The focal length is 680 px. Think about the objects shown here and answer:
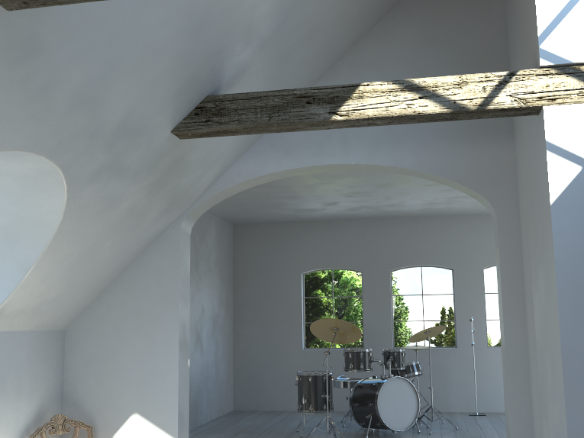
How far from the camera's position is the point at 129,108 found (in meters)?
3.93

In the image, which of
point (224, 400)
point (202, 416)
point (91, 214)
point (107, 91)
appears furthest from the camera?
point (224, 400)

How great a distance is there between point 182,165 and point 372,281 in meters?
5.99

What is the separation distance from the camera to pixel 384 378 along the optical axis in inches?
316

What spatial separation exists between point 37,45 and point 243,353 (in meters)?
8.20

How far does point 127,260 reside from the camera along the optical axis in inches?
221

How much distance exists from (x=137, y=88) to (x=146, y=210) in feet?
4.89

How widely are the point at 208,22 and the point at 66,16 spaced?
1013 millimetres

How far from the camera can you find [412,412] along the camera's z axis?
7994 millimetres

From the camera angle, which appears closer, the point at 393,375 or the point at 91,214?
the point at 91,214

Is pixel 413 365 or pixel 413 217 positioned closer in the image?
pixel 413 365

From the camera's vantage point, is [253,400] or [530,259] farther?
[253,400]

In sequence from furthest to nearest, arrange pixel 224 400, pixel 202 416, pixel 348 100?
pixel 224 400 > pixel 202 416 > pixel 348 100

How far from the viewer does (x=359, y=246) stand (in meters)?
10.6

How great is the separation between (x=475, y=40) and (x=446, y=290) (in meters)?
5.55

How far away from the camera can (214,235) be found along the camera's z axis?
10.0 meters

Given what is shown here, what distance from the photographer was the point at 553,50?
4066 millimetres

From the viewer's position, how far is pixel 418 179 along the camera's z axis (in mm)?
7770

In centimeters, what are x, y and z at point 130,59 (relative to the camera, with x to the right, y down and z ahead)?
(-85, -84, 358)

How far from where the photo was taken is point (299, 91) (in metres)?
4.35

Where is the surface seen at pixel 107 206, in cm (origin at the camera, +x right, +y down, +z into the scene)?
(-126, -9, 464)

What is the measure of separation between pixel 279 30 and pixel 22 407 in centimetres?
336

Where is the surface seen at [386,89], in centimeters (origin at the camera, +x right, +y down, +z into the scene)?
(59, -81, 425)
